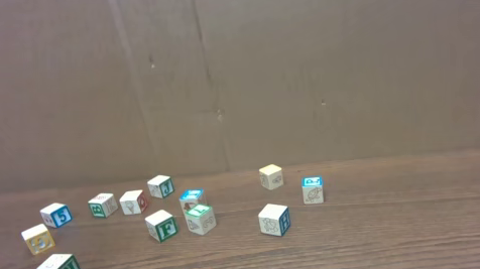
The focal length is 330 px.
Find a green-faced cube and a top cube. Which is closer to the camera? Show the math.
Green-faced cube: pixel (159, 221), depth ~ 45.6 cm
Top cube: pixel (159, 184), depth ~ 57.1 cm
Compare the depths: 45.6 < 57.1
Closer: green-faced cube
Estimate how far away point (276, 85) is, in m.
0.569
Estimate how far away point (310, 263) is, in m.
0.378
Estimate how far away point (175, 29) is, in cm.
54.5
